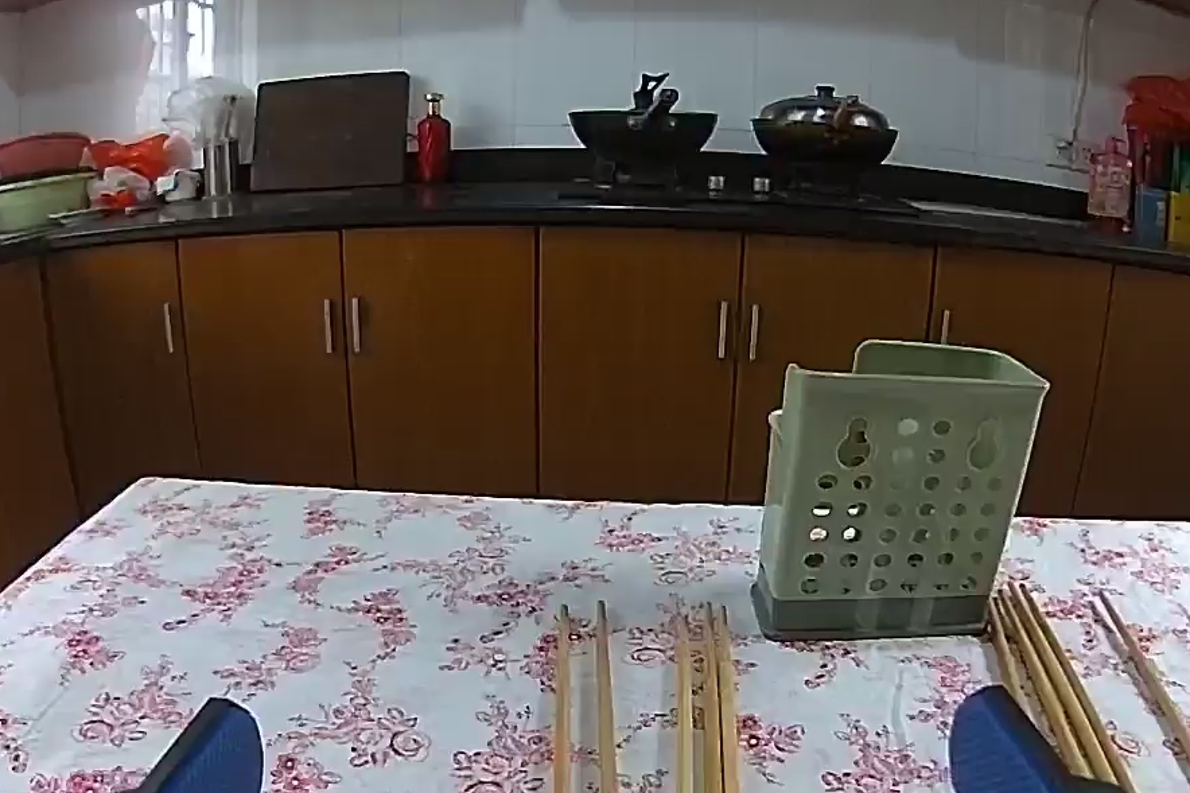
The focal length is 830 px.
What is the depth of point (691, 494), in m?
1.669
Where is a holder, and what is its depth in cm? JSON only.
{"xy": [894, 519], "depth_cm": 39.1}
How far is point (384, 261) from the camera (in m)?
1.509
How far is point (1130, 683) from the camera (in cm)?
36.5
